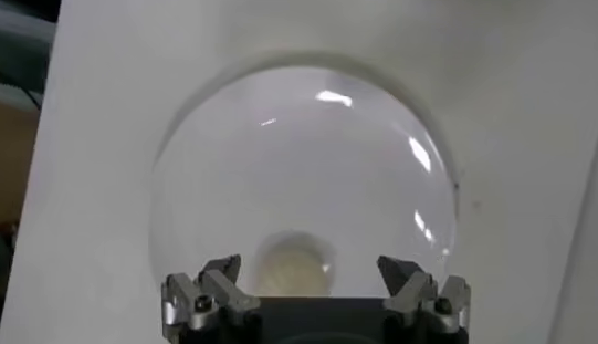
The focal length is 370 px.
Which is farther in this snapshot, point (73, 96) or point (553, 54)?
point (553, 54)

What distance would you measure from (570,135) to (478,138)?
0.110 metres

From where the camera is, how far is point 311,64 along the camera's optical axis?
389 mm

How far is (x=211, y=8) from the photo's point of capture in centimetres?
37.9

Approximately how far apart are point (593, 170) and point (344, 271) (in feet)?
1.011

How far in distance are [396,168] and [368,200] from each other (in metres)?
0.045

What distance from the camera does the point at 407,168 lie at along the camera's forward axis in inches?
15.25

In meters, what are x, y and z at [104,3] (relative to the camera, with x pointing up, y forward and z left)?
(0.171, 0.370, 0.198)

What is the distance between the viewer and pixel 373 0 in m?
0.393

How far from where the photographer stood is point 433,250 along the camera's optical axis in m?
0.397

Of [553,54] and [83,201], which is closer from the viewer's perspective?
[83,201]

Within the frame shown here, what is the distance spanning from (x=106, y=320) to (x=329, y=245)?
25.0cm

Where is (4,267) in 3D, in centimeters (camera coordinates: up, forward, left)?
(-27.0, 101.6, 83.8)

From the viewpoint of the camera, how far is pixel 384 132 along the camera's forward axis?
0.381m

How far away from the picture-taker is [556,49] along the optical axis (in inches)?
16.24

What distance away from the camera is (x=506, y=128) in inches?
16.18

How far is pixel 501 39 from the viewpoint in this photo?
16.02 inches

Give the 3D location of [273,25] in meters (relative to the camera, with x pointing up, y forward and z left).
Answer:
(0.152, 0.385, 0.027)

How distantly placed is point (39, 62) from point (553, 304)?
109.5 cm

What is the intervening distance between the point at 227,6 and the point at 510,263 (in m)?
0.419

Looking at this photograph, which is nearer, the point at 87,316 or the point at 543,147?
the point at 87,316
